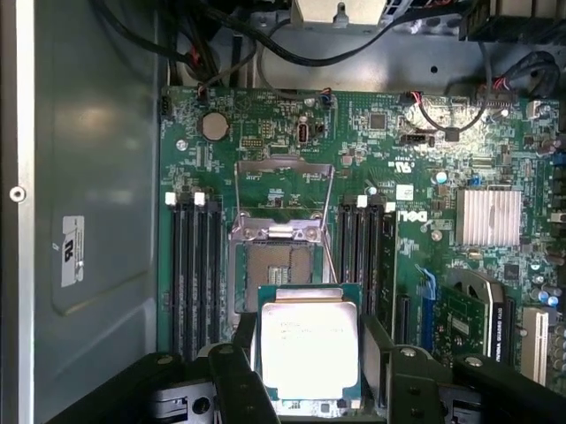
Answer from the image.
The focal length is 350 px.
**Question:** What does the silver heatsink measure across (mm)? Reply in plain English.
**Answer:** I'd put it at 47 mm.

**Question:** How do the cpu and the dark square socket compare, which is closer to the camera? Reply in plain English.
**Answer:** The nearer one is the cpu.

